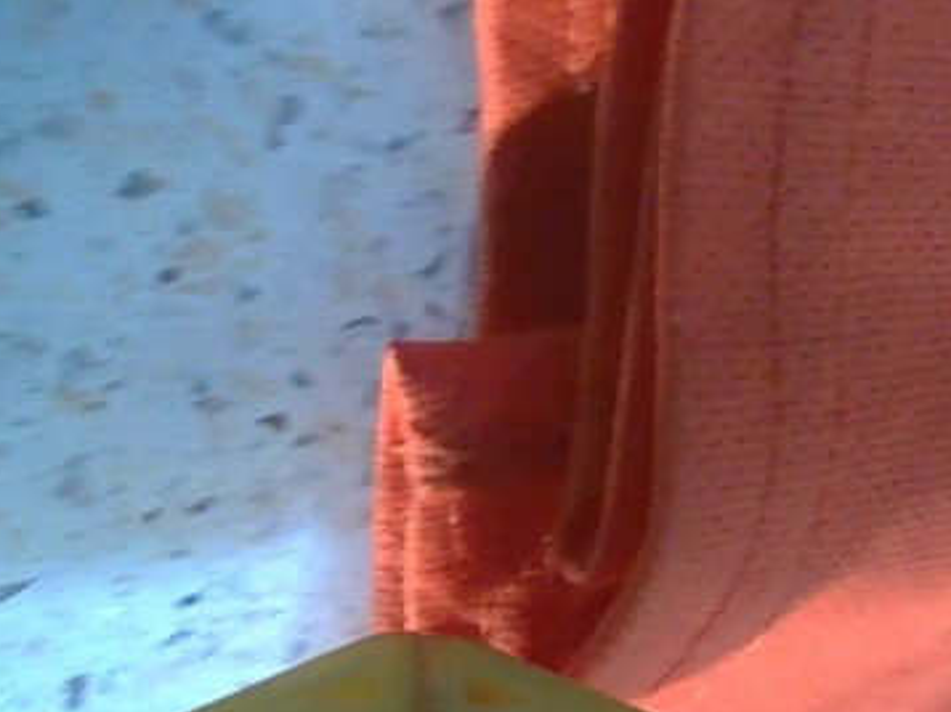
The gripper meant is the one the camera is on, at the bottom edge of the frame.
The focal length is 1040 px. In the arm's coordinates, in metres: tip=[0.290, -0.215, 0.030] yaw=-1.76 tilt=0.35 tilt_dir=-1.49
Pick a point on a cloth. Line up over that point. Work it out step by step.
Cloth: at (832, 442)
Spot straight below the gripper: (364, 584)
Offset right in the image: about 0.030 m
Offset up in the image: about 0.027 m
Image right, in the arm's axes = (cos(yaw), sin(yaw)) = (cos(-1.76), sin(-1.76)) = (-0.188, -0.982)
Image up, in the arm's axes = (-sin(yaw), cos(yaw)) = (0.982, -0.188)
Move = offset right * image right + offset up * image up = 0.030 * (-0.188, -0.982) + 0.027 * (0.982, -0.188) = (0.021, -0.035) m
Target = tip + move = (0.290, -0.215) + (0.021, -0.035) = (0.311, -0.250) m
Length of the move = sqrt(0.021^2 + (-0.035)^2) = 0.041 m
Already lined up (within 0.02 m)? 0.041 >= 0.02, so no
